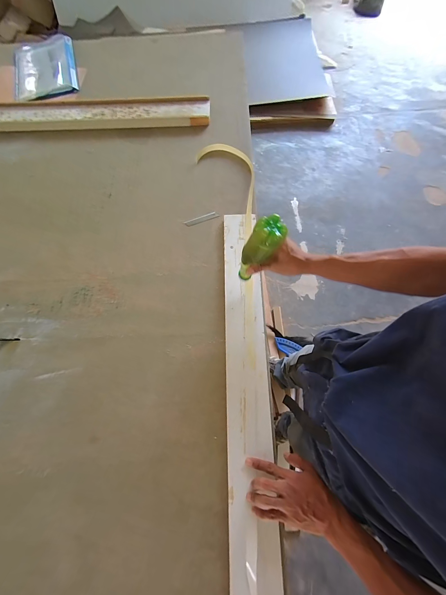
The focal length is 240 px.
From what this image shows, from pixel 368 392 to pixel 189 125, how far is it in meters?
0.945

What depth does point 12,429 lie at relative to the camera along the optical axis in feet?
1.726

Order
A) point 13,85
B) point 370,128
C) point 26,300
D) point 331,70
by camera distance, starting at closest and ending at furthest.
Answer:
1. point 26,300
2. point 13,85
3. point 370,128
4. point 331,70

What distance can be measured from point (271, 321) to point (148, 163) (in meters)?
0.953

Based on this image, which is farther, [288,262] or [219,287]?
[219,287]

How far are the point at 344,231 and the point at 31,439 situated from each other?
176.8 cm

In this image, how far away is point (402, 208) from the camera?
5.392ft

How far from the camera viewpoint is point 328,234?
5.160 ft

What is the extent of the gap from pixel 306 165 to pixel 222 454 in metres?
1.900

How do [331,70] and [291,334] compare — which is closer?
[291,334]

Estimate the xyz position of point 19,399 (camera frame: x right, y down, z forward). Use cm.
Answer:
(-46.3, 23.2, 54.6)

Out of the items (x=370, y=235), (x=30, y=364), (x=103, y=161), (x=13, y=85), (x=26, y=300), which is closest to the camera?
(x=30, y=364)

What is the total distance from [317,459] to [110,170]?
959 mm

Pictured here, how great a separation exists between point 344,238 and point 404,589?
157.0 centimetres

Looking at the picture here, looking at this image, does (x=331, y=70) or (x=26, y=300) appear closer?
(x=26, y=300)

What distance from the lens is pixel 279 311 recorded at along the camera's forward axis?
1382 millimetres

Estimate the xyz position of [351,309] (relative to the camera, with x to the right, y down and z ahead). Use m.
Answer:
(0.735, 0.068, 1.379)

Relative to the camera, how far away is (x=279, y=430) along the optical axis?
1.101m

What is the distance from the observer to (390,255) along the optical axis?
0.413 metres

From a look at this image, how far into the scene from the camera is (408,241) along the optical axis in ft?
5.401

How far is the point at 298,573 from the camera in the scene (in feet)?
3.343

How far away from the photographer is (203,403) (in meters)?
0.548

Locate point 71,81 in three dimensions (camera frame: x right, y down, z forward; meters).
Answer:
(-0.569, -0.810, 0.903)
